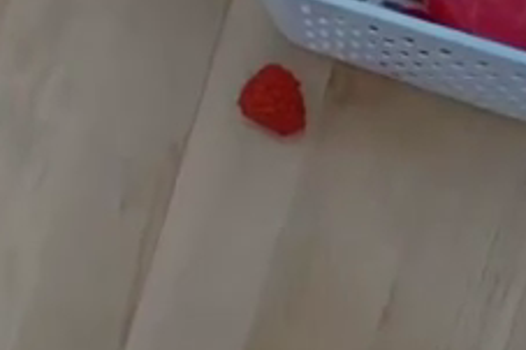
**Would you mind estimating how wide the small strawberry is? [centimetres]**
2.6

